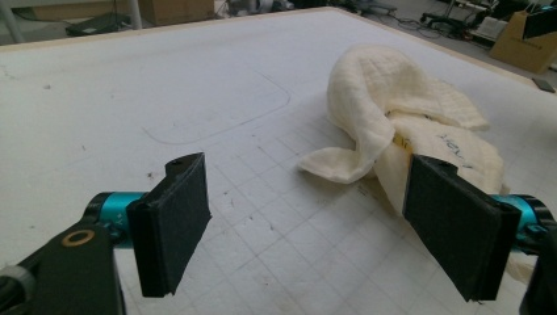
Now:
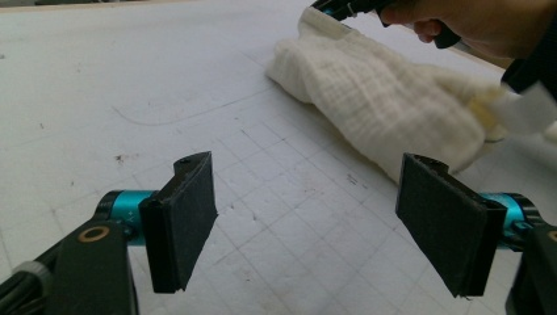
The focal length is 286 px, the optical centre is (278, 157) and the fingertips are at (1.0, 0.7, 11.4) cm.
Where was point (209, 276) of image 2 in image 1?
[232, 280]
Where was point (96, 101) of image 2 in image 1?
[128, 124]
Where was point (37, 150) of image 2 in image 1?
[81, 169]
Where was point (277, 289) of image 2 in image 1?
[293, 292]
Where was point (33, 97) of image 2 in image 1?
[75, 122]
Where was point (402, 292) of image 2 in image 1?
[410, 296]
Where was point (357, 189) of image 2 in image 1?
[367, 200]
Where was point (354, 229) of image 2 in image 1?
[364, 237]
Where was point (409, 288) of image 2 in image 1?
[417, 292]
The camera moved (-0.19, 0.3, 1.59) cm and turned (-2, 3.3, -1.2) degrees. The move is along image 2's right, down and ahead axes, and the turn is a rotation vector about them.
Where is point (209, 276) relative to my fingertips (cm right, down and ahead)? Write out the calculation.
In image 1: (232, 280)
Lens distortion: small
Corrected for the turn = (232, 280) rotated by (2, -3.3, 1.2) degrees = (213, 268)
Parallax in y = 268 − 276 = -8 px, too small to triangulate
Depth ≈ 13.0 cm
Right of the camera = (x − centre x) × depth / focal length = (209 − 278) × 13.0 / 286 = -3.1 cm
Down from the camera = (y − centre y) × depth / focal length = (276 − 157) × 13.0 / 286 = 5.4 cm
Offset = (right, down, depth) − fingertips = (-3.1, 5.4, 13.0) − (1.0, 0.7, 11.4) = (-4.1, 4.7, 1.6) cm
Would closing now pinch that exact spot? no
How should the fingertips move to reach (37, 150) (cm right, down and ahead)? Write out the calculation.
In image 1: (81, 169)
Lens distortion: small
Corrected for the turn = (81, 169) rotated by (2, -3.3, 1.2) degrees = (56, 155)
Parallax in x = 56 − 37 = 19 px
Pixels from centre = 56 − 278 = -222 px
Depth = (focal length × move right − pixels from centre × move ahead) / parallax = (286 × (-0.19) − (-222) × 1.59) / 19 = (-54.34 − (-352.98)) / 19 = 298.64 / 19 = 15.7 cm
Right of the camera ≈ -13.4 cm
Down from the camera ≈ -0.4 cm
Offset = (right, down, depth) − fingertips = (-13.4, -0.4, 15.7) − (1.0, 0.7, 11.4) = (-14.4, -1.1, 4.3) cm
Would closing now pinch that exact spot? no
